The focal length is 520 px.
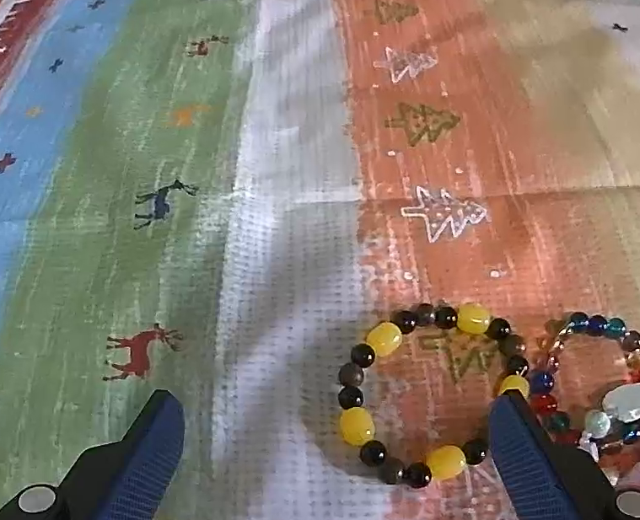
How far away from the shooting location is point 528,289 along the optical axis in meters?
0.222

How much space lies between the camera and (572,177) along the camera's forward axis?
25.6 centimetres

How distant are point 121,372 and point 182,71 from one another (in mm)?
222

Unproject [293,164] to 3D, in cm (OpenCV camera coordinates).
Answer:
(-1.5, -5.1, 27.5)

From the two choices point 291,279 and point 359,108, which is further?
point 359,108

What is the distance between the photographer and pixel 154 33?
14.81 inches

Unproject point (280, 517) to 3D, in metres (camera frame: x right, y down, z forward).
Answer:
(-0.015, 0.092, 0.170)

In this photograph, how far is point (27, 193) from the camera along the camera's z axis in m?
0.280

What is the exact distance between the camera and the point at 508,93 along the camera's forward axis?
0.982 feet

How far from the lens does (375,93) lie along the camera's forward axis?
1.006 feet

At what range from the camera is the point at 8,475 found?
18.2cm

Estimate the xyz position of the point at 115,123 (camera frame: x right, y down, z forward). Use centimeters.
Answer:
(-13.3, -8.8, 30.9)

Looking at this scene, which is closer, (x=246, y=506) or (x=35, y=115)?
(x=246, y=506)

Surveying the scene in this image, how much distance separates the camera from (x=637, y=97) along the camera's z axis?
29.2 centimetres

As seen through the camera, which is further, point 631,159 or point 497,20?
point 497,20

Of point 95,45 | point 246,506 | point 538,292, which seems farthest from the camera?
point 95,45

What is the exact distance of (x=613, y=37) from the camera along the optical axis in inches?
13.22

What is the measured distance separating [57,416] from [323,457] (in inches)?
4.59

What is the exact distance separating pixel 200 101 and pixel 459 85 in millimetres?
164

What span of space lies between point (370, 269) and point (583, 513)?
16.7 cm

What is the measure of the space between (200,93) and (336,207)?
0.448 ft

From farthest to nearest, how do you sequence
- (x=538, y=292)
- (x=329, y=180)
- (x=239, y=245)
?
1. (x=329, y=180)
2. (x=239, y=245)
3. (x=538, y=292)

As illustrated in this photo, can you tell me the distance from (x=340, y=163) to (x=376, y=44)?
0.123 metres
